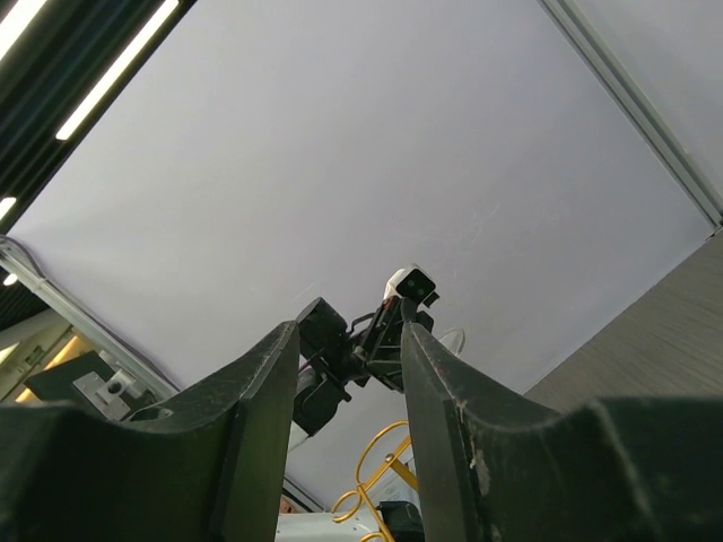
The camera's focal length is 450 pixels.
* **front-most of point (60, 41), point (721, 206):** point (721, 206)
* **lens-to-point (177, 307) distance:** 0.883 m
* **camera-to-point (49, 377) distance:** 0.803 m
* **point (259, 98) depth from viewpoint:** 0.786 m
* **point (118, 348) depth from viewpoint:** 0.880 m
* **viewer distance to point (656, 285):** 0.817 m
* **est. distance point (721, 206) to point (259, 98):** 0.875 m
